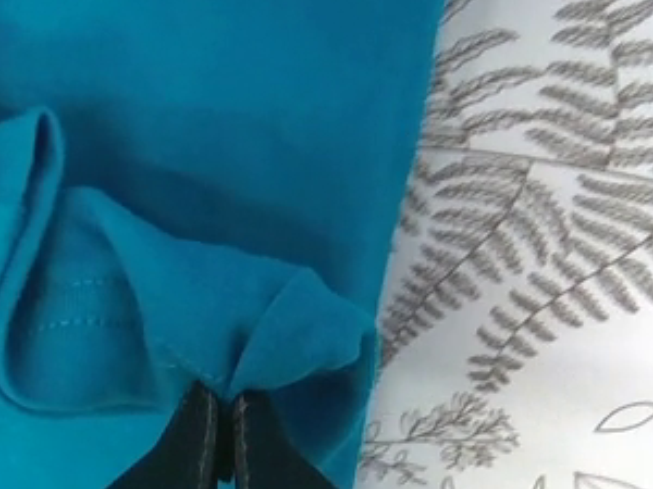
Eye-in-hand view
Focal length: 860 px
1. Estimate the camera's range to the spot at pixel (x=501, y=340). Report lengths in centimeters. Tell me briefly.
Maybe 17.5 cm.
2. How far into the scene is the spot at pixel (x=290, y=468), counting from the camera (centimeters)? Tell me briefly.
Approximately 10.1 cm.
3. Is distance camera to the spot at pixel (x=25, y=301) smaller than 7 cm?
no
